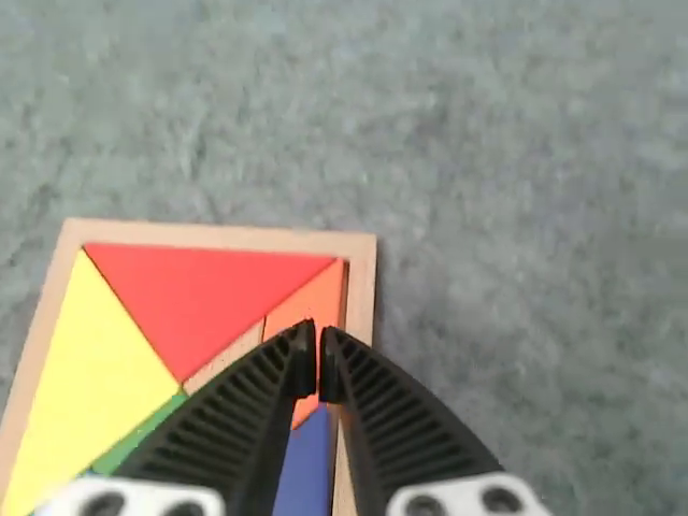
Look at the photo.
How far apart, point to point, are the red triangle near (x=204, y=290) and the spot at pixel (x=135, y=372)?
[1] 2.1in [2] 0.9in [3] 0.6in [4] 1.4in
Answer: [4]
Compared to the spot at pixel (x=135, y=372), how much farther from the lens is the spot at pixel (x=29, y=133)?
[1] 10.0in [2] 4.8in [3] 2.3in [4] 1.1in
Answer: [3]
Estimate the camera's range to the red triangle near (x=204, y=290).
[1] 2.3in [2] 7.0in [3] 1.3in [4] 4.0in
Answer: [2]
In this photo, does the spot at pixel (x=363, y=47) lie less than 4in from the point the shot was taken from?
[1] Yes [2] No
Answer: [2]
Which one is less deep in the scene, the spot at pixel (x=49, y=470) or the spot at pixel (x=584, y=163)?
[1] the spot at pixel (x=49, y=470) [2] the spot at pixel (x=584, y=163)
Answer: [1]
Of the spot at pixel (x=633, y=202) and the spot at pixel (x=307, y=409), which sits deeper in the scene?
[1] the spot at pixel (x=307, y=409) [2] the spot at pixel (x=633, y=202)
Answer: [2]
